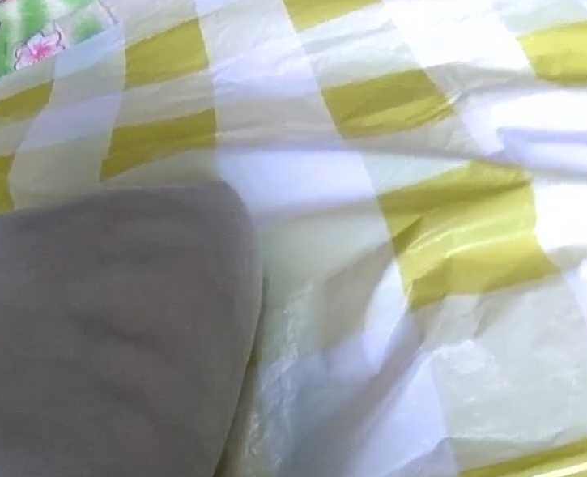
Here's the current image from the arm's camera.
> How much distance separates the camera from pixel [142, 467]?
The range from the camera to pixel [142, 467] is 12.8 cm.
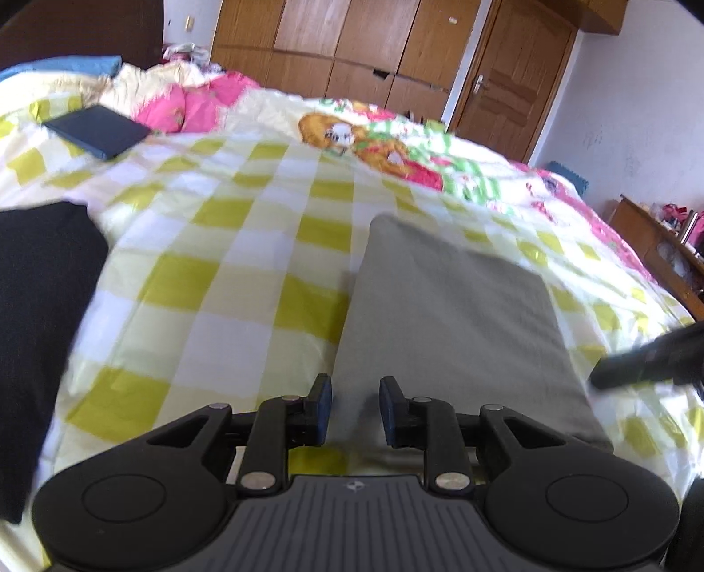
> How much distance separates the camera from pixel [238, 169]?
The range from the camera to pixel [238, 169] is 42.8 cm.
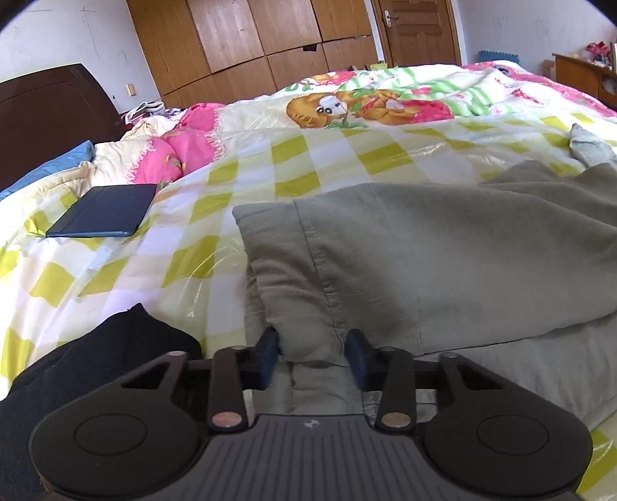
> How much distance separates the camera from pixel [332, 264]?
The range from the camera to pixel [332, 264] is 15.0 cm.
